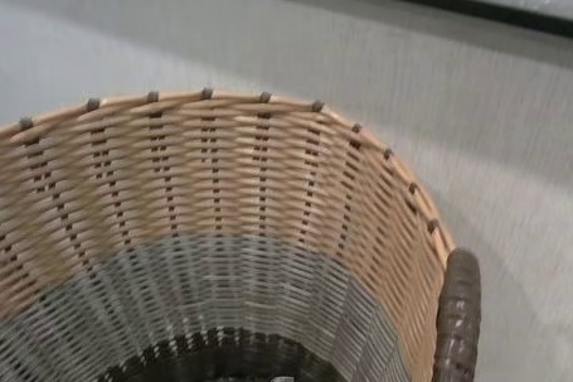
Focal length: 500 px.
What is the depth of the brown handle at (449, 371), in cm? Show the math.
True size ≈ 1.2 cm
Edge pixels: (433, 369), (473, 374)
Size in pixels = √((473 - 433)² + (374 - 369)²) = 40 px
Depth = focal length × true size / size in pixels = 500 × 1.2 / 40 = 15.0 cm
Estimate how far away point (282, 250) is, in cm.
44.2
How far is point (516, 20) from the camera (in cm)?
33.1
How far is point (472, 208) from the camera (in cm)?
46.9
